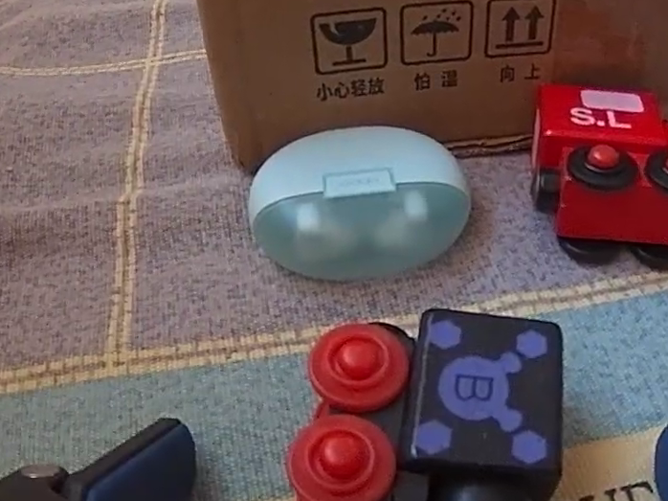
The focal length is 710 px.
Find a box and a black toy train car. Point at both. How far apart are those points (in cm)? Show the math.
Box: at (432, 27), depth ≈ 18.9 cm
Black toy train car: at (426, 454), depth ≈ 12.1 cm
Difference across the image ≈ 9.7 cm
Depth difference = 18.9 - 12.1 = 6.8 cm
Distance = sqrt(difference across the image^2 + depth difference^2) = sqrt(9.7^2 + 6.8^2) = 11.8 cm
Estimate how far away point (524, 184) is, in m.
0.22
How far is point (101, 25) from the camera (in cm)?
28.2
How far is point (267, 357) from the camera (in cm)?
17.0
